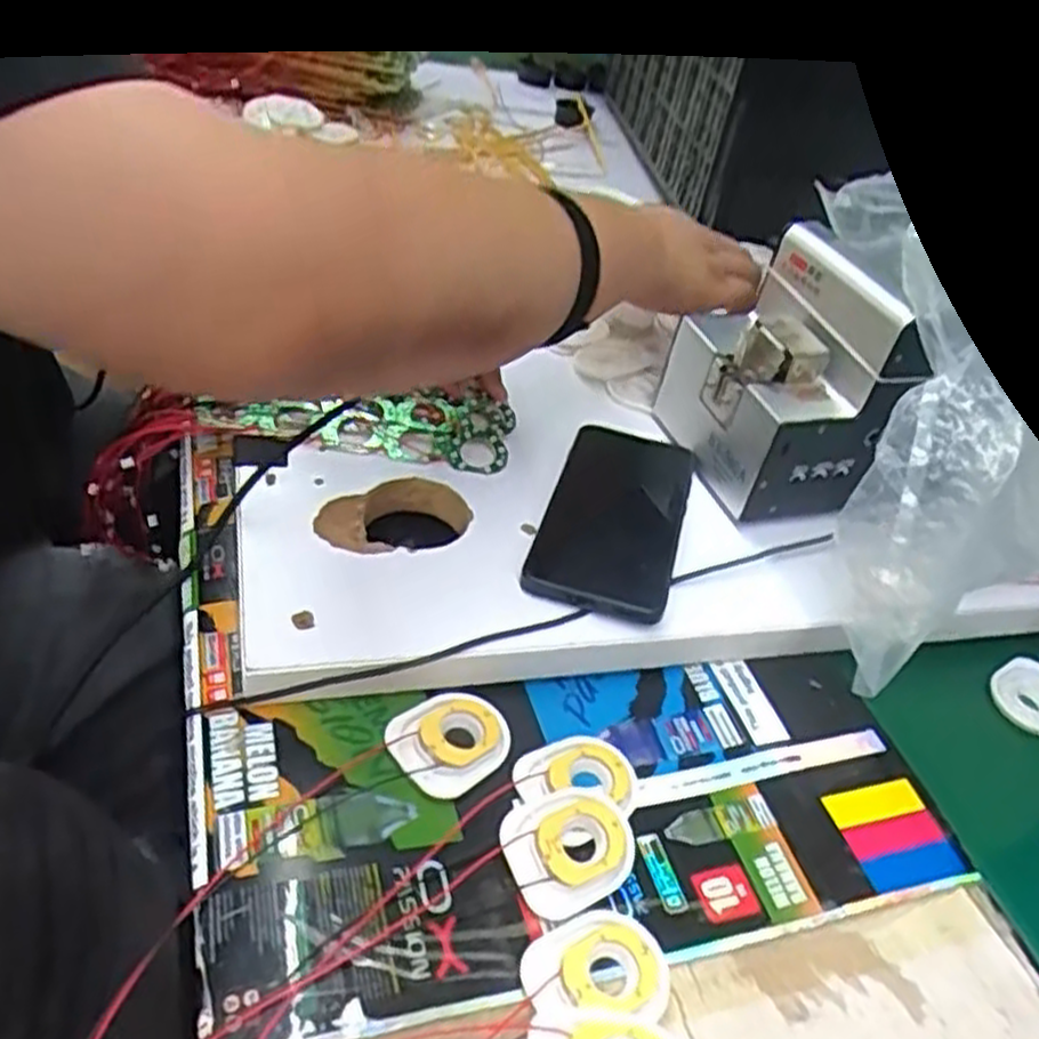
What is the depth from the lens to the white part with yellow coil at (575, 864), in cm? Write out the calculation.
Edges: (512, 876), (628, 823)
True span across the line of sight ≈ 5.7 cm
Span in pixels = √((628 - 512)² + (876 - 823)²) = 128 px
Focal length ≈ 880 px
Distance = focal length · true span / span in pixels = 880 · 5.7 / 128 = 39.2 cm
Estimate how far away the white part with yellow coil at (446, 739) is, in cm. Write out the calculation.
Edges: (406, 775), (494, 705)
True span across the line of sight ≈ 5.4 cm
Span in pixels = √((494 - 406)² + (775 - 705)²) = 112 px
Distance = focal length · true span / span in pixels = 880 · 5.4 / 112 = 42.4 cm
